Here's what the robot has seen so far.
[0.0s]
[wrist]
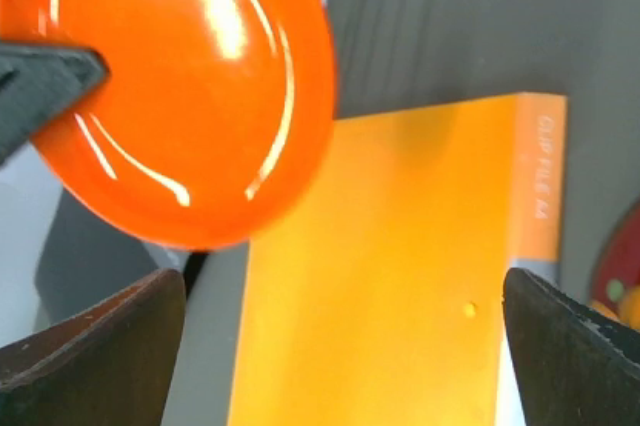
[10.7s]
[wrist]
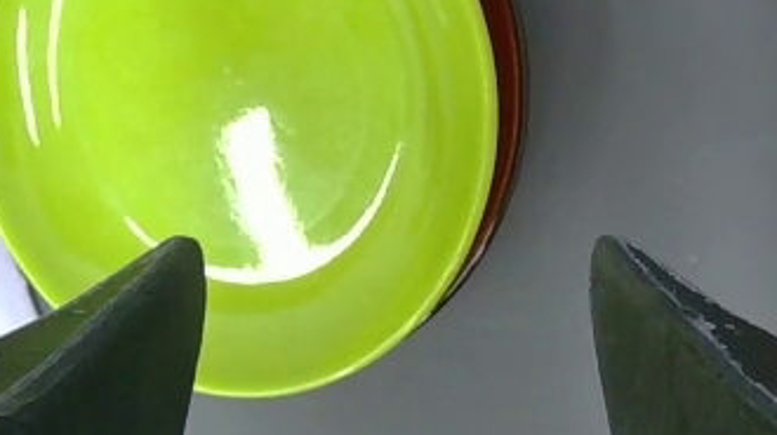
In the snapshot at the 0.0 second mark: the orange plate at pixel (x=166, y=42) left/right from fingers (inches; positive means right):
-2.8
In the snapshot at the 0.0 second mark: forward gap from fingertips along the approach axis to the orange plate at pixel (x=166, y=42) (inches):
4.8
